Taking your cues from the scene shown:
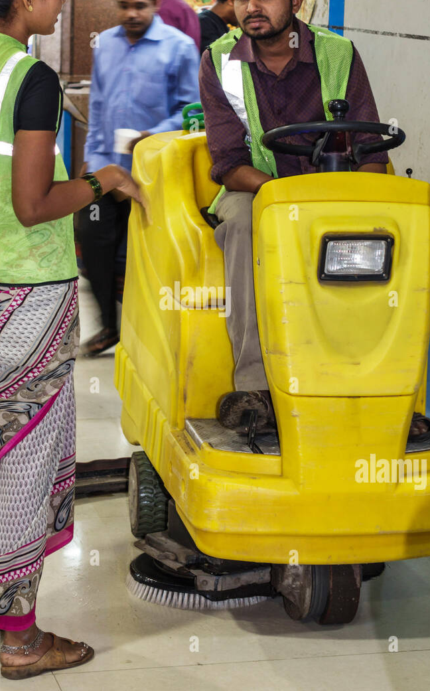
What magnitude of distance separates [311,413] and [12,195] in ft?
2.79

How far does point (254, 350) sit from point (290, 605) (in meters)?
0.73

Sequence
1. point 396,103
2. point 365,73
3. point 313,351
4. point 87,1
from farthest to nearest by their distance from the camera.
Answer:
point 87,1, point 396,103, point 365,73, point 313,351

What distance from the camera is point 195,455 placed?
2738mm

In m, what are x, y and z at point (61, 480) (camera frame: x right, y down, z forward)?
(-0.40, 0.35, 2.83)

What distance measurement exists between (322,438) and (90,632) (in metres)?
0.88

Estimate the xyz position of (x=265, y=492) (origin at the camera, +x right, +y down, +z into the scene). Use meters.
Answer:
(0.12, 0.34, 2.57)

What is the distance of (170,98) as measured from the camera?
523 centimetres

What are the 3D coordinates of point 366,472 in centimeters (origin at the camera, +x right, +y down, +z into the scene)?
(36, 30, 258)

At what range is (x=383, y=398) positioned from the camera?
2.57 m

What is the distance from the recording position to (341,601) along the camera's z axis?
2877 mm

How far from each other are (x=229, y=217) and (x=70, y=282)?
1.55 ft

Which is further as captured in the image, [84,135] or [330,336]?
[84,135]

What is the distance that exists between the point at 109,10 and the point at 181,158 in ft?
19.5

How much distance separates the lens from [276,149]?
2.77 m

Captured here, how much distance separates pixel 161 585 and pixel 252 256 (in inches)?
38.9

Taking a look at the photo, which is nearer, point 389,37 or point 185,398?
point 185,398

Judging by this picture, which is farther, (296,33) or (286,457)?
(296,33)

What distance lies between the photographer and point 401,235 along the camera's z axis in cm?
254

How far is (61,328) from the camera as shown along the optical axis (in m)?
2.65

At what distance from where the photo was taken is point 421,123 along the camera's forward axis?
11.6 ft

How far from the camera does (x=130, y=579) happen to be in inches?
126

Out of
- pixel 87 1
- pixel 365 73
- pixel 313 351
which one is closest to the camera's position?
pixel 313 351
